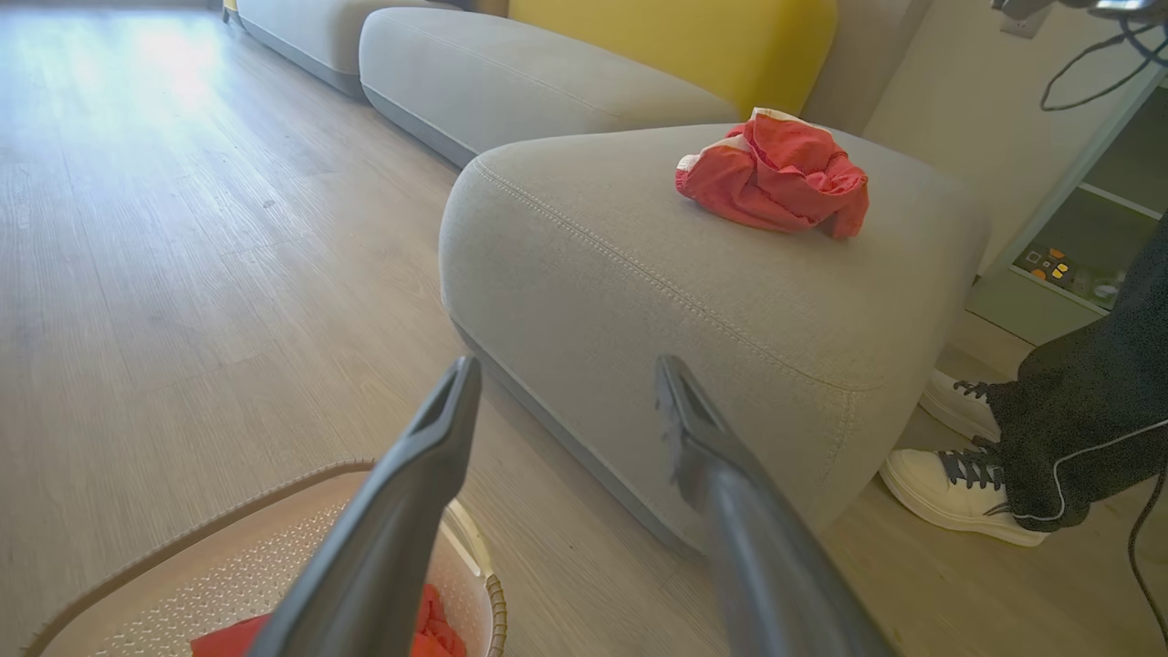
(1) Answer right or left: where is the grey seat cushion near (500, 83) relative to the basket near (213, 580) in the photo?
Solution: Right.
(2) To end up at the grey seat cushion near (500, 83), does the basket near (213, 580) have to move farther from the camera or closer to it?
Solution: Farther.
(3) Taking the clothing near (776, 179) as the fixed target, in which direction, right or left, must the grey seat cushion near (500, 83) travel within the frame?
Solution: Right.
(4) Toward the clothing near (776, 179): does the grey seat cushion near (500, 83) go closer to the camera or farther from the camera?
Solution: Closer.
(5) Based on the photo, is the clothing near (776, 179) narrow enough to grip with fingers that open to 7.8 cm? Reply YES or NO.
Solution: NO.
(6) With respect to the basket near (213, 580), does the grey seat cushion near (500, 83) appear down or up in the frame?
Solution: Up.
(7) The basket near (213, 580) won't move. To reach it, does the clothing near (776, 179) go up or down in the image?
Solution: Down.
